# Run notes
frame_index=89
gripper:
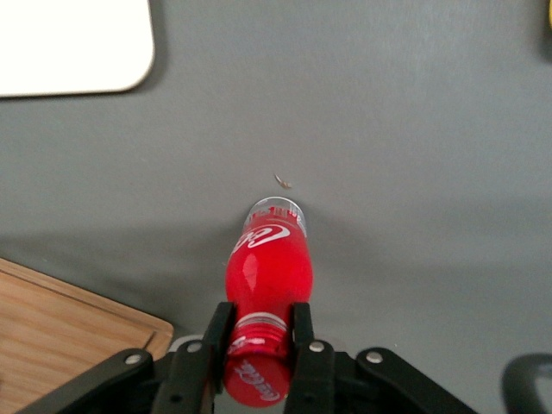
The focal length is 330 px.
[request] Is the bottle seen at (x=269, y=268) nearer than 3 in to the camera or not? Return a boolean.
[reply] false
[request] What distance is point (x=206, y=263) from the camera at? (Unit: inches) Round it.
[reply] about 12 in
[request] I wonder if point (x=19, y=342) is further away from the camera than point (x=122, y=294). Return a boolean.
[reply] false
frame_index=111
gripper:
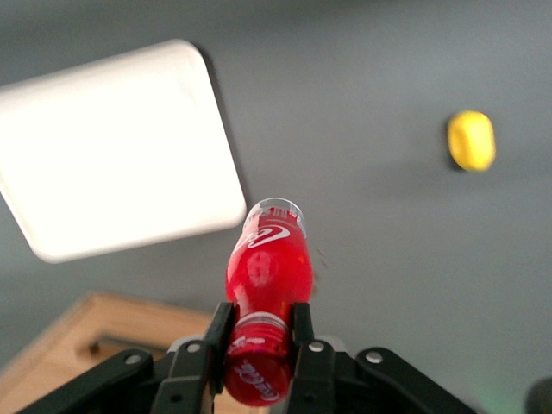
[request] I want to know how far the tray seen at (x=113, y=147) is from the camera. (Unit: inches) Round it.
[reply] about 19 in
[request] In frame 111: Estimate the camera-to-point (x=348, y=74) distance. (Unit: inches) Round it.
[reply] about 18 in
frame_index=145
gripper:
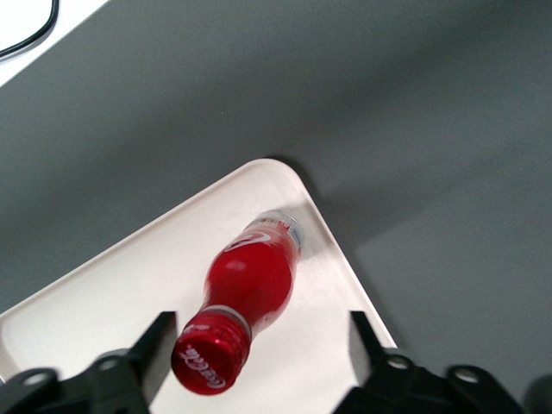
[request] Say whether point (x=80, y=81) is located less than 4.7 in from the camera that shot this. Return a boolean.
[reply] false
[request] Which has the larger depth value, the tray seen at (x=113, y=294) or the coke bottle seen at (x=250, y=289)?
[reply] the tray
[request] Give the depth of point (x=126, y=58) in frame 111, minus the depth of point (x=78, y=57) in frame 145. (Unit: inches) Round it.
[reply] 6 in
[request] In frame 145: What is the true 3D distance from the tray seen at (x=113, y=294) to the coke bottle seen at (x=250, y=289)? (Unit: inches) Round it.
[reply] about 9 in
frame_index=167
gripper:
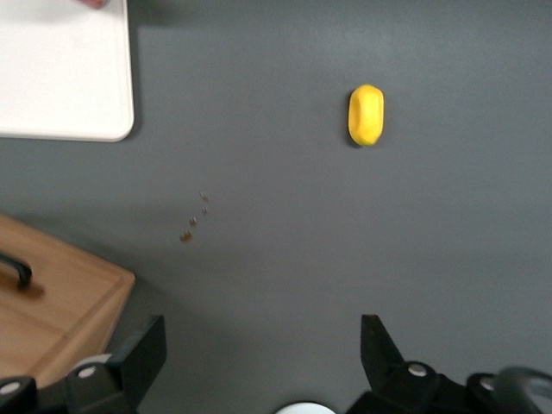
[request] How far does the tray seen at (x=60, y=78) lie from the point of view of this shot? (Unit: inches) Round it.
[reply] about 18 in
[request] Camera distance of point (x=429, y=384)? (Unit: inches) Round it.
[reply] about 3 in
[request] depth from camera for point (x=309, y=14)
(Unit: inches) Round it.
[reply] about 18 in
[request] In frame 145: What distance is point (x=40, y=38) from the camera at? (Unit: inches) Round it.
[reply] about 12 in
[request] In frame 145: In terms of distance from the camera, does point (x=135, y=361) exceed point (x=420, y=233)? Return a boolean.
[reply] false
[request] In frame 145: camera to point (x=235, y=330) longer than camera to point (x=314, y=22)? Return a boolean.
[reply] false
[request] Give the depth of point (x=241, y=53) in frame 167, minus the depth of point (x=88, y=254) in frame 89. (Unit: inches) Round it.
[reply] 6 in
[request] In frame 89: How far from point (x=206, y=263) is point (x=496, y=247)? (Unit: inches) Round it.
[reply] about 11 in
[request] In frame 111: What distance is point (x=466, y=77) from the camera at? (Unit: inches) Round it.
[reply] about 17 in
